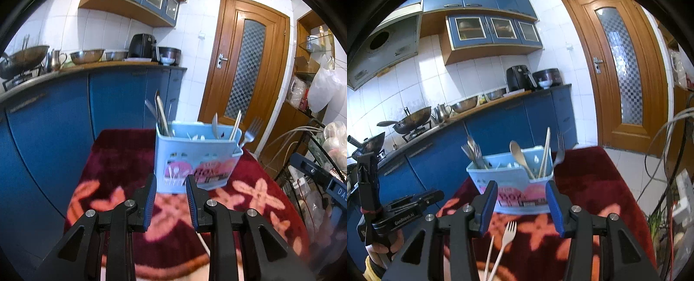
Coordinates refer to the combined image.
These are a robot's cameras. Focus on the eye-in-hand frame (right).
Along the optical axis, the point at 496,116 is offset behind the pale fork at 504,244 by 24 inches.
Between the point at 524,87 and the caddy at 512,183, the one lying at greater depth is the point at 524,87.
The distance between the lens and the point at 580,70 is 46 inches.
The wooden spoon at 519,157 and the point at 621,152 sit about 58 inches from each other.
